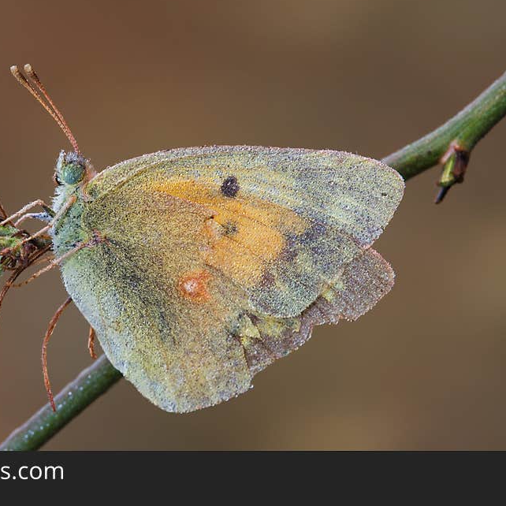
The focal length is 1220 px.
- the butterfly camera range: 99mm.
- camera-to-surface at (x=288, y=297) distance: 98mm.
- the surface at (x=288, y=297) / the butterfly at (x=216, y=257) distance: 7mm.
- the surface at (x=384, y=191) depth (from camera): 96mm.
- the surface at (x=113, y=336) range from camera: 99mm.
- the surface at (x=94, y=226) depth: 99mm.
- Euclidean the surface at (x=94, y=226)–the surface at (x=384, y=191): 23mm.
